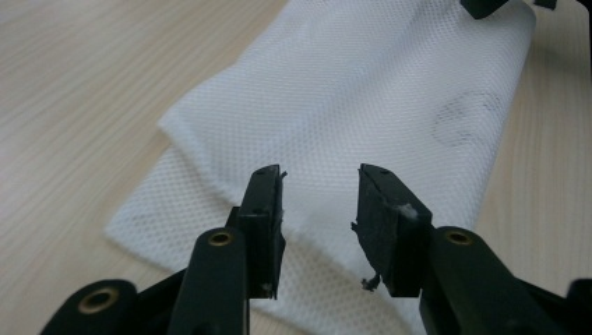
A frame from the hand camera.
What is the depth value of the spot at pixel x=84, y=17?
10.3 inches
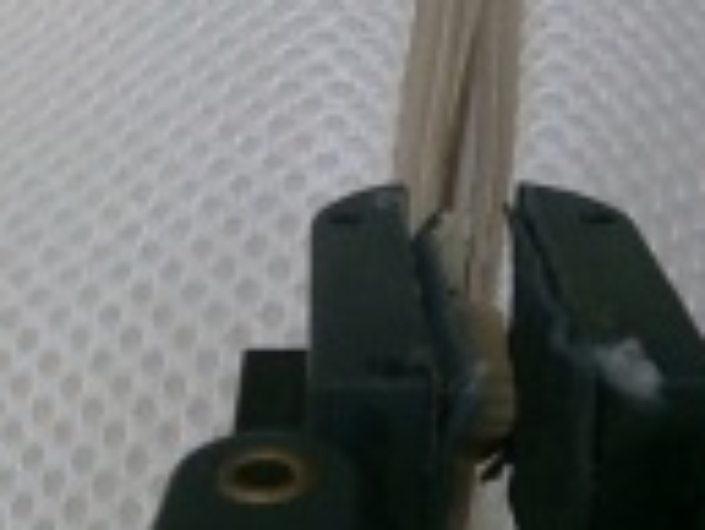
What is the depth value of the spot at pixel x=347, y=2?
7.0 inches
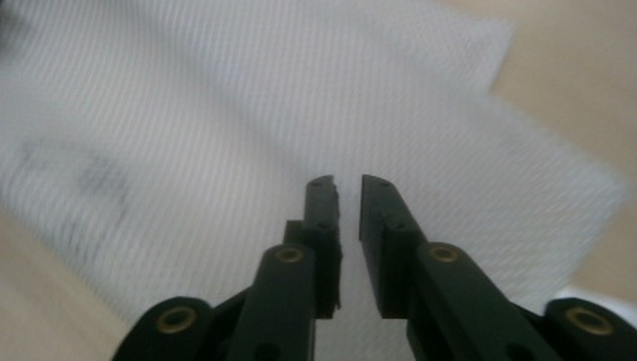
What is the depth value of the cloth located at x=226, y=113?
6.6 inches
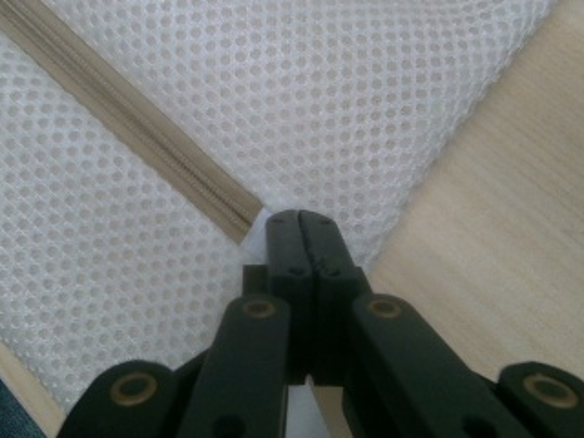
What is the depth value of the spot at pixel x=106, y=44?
3.9 inches
